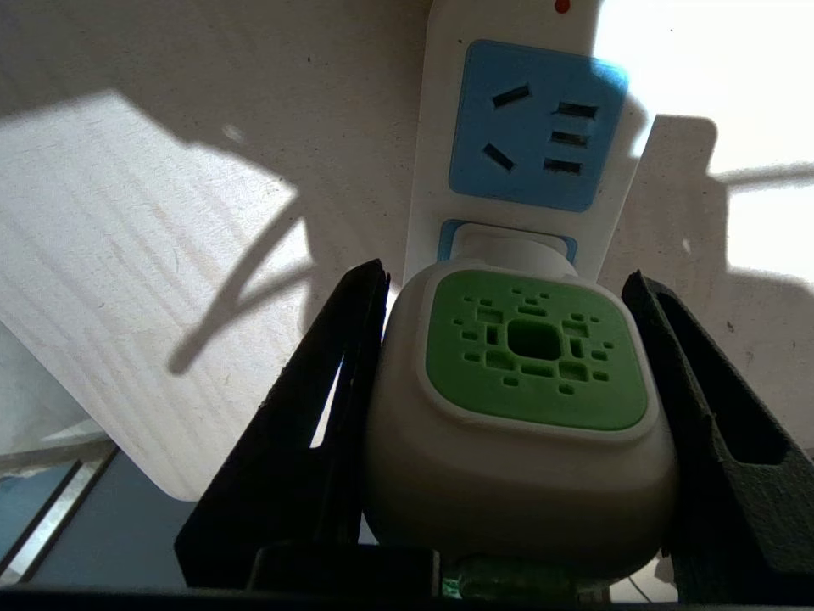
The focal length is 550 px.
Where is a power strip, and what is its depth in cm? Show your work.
Location: (519, 189)
Opposite edges: (418, 132), (632, 152)
Size in pixels = sqrt((632 - 418)^2 + (152 - 132)^2) = 215 px
Real size: about 4.8 cm
Distance = focal length * real size / size in pixels = 550 * 4.8 / 215 = 12.3 cm
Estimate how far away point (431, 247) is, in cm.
13.9
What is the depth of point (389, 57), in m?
0.141
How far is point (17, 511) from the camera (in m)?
1.502
